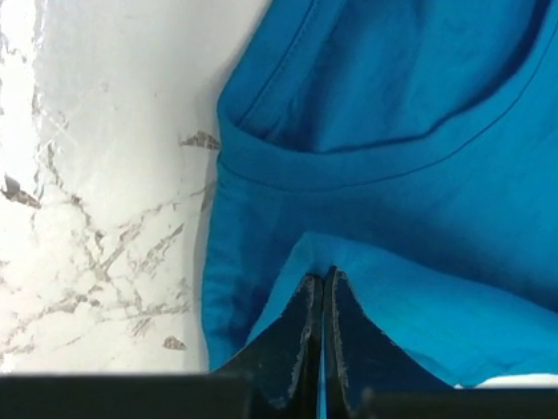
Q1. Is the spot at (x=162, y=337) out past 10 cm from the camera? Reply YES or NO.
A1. YES

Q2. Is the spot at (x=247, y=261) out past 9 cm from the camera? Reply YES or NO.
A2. YES

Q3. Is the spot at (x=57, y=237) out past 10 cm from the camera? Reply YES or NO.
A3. YES

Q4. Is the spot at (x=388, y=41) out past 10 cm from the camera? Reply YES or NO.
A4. YES

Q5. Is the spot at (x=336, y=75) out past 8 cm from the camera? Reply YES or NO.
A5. YES

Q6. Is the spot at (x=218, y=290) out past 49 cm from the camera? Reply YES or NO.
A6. NO

